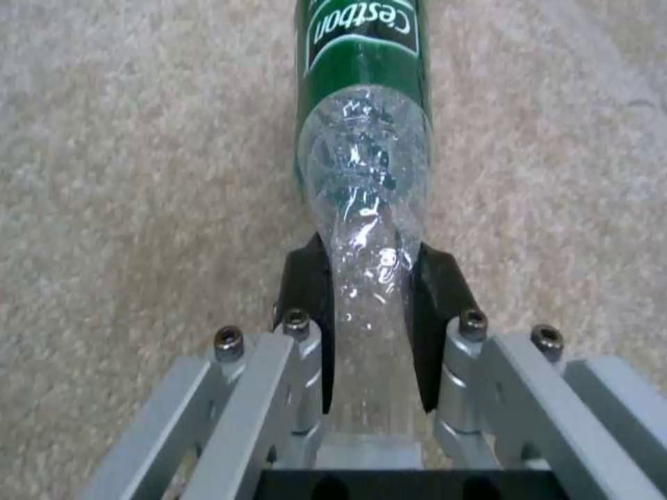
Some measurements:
Question: How far into the scene is the spot at pixel (97, 133), counting from the camera, in inches?
Answer: 5.9 inches.

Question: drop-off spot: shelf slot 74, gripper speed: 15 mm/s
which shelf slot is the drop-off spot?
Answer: the drop-off spot is shelf slot 74.

Question: What's the camera depth reading for the bottle at (365, 174), in inches?
Answer: 4.2 inches.

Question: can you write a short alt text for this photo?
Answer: a robot gripper closes around a clear plastic bottle lying on a speckled beige surface.

Question: Which one is deeper in the image, the spot at pixel (55, 441) or the spot at pixel (285, 83)?
Answer: The spot at pixel (285, 83).

Question: The spot at pixel (278, 117) is less than 10 inches from camera, true?
Answer: Yes.

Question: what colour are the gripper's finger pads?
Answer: they're black

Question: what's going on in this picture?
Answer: a gripper with silver metal arms has its two fingers on either side of a clear plastic bottle that's lying on a mottled beige floor.

